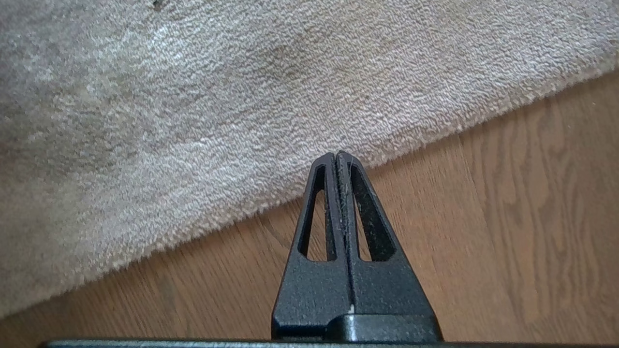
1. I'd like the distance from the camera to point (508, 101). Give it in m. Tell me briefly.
The distance between the lens and point (508, 101) is 0.348 m.
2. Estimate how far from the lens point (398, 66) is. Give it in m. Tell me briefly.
The distance from the camera to point (398, 66) is 0.334 m.
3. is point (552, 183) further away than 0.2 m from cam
Yes.
